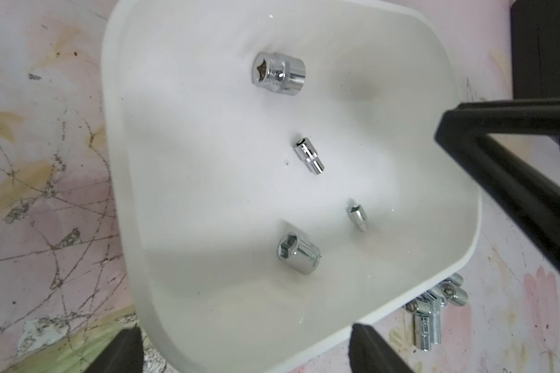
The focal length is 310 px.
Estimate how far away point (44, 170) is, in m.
0.154
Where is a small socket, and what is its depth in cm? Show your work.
Pixel: (305, 151)
Endpoints: (298, 140), (320, 173)
Apparent span = √((320 - 298)² + (173 - 140)²) = 40 px
Physical span ≈ 2.9 cm
Depth = focal length × physical span / apparent span = 310 × 2.9 / 40 = 22.5 cm
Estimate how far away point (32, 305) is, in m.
0.145
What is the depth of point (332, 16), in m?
0.191
